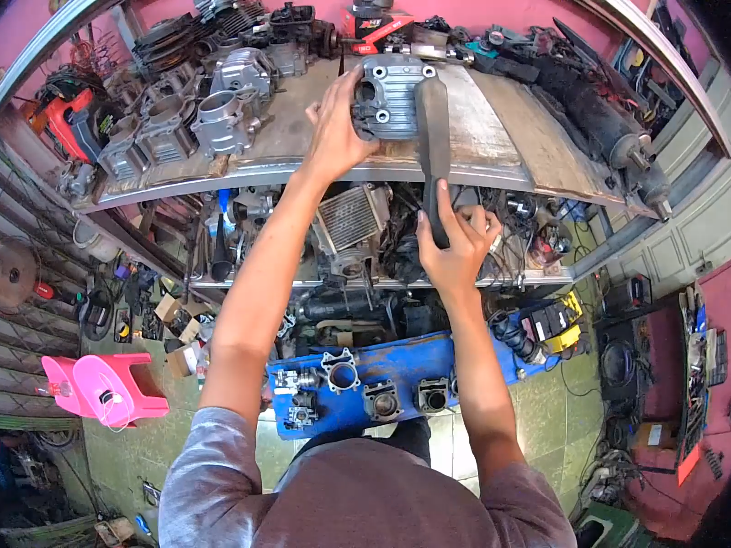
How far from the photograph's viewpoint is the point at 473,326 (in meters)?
0.355

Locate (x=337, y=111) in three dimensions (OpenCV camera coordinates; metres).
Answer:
(-0.032, -0.202, 0.308)

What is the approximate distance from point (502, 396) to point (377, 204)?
551mm

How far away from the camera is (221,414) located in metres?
0.225

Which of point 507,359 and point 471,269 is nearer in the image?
point 471,269

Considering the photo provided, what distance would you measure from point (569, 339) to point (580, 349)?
0.478 ft

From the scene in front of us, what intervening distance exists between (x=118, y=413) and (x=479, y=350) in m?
1.709

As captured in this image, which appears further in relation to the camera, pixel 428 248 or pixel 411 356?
pixel 411 356

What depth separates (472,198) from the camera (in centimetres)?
91.2

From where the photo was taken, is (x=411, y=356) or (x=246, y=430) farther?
(x=411, y=356)

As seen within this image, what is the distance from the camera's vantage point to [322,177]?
348 millimetres

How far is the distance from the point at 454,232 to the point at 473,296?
0.307ft

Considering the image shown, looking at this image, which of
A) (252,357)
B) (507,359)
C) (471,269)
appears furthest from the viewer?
(507,359)

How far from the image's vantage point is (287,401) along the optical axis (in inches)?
31.12

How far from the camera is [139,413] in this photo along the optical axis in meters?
0.925

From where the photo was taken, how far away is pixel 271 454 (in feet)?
3.634

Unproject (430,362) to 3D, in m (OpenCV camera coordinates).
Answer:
(0.213, 0.285, 0.871)

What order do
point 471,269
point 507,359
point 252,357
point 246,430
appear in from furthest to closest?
point 507,359, point 471,269, point 252,357, point 246,430

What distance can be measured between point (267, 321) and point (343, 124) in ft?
0.858

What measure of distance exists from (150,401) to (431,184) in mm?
1517

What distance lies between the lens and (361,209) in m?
0.722

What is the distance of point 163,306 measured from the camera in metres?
1.210

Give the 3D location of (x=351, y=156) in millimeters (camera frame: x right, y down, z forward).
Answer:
(-17, -156, 354)
